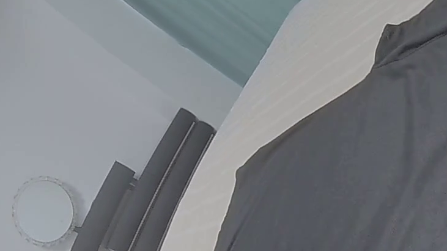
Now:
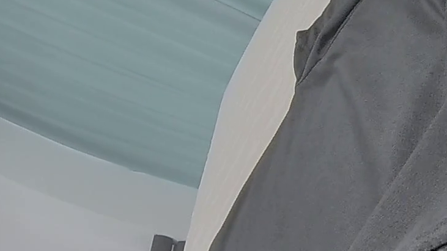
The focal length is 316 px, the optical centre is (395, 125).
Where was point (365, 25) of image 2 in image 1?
[438, 59]
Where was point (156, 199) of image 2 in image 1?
[193, 77]
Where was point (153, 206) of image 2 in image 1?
[188, 82]
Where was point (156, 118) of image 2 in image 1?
[219, 7]
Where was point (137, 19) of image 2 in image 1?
out of view
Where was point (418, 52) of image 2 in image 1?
out of view
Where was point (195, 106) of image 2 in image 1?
[259, 9]
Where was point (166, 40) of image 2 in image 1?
out of view
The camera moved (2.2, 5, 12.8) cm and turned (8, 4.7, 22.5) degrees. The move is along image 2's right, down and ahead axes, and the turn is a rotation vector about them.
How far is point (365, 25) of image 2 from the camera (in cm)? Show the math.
Match in image 1: (438, 59)
Lens distortion: small
With the camera's turn undone = (438, 59) rotated by (-8, -4.7, -22.5) degrees = (393, 97)
Parallax in y = 97 − 25 = 72 px
Pixels from centre = 97 − 125 = -28 px
Depth = (focal length × move down − pixels from centre × move ahead) ÷ parallax = (316 × 5 − (-28) × 12.8) ÷ 72 = (1580 − (-358.4)) ÷ 72 = 1938.4 ÷ 72 = 26.9 cm
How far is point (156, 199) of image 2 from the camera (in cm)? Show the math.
Match in image 1: (193, 77)
Lens distortion: too large to triangulate
Depth by eye ≈ 207.9 cm
